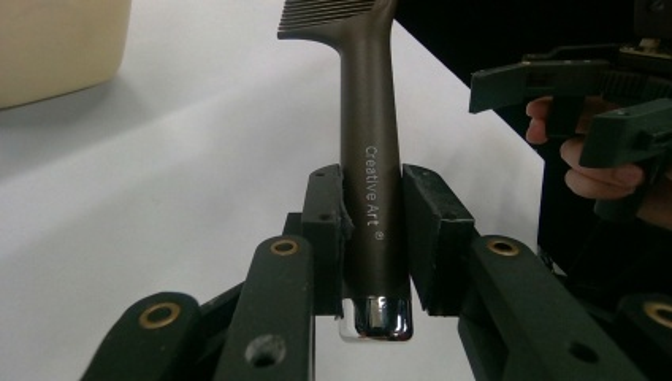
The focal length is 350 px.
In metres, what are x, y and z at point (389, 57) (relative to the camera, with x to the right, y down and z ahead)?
(0.017, -0.043, 0.112)

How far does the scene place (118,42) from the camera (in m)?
0.164

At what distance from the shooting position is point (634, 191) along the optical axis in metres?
0.218

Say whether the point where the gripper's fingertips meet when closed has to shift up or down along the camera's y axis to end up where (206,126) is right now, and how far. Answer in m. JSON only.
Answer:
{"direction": "up", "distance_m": 0.040}

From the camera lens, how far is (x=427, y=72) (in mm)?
404

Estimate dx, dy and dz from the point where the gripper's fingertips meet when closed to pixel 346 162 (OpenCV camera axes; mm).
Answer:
(-7, -10, -14)

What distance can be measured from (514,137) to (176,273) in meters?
0.429

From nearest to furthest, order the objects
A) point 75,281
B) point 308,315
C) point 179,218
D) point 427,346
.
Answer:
1. point 308,315
2. point 75,281
3. point 179,218
4. point 427,346

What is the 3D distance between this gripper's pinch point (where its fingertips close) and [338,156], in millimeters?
143

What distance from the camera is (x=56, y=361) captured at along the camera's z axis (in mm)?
119

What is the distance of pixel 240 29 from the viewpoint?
268 mm

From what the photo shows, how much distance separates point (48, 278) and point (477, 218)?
0.291 meters

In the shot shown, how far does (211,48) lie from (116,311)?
7.17 inches

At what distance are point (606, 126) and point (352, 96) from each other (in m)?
0.108

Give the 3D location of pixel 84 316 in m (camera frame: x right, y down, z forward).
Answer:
(-0.095, 0.048, 0.129)

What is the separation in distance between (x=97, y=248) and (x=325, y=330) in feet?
0.364

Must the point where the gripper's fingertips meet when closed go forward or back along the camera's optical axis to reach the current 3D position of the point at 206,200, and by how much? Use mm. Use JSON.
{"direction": "forward", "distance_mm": 68}

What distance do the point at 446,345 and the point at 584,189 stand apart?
0.463 feet

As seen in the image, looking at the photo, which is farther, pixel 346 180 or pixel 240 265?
pixel 240 265

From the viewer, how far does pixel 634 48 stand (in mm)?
200

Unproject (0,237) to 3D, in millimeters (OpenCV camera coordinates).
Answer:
(-126, 17, 129)

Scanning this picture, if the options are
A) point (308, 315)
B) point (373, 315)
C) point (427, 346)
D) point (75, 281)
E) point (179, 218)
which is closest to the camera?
point (308, 315)

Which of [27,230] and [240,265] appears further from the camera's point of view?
[240,265]

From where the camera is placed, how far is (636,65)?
0.194 metres

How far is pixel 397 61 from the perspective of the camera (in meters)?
0.378

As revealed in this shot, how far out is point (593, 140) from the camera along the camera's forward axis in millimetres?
141

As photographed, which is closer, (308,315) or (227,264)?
(308,315)
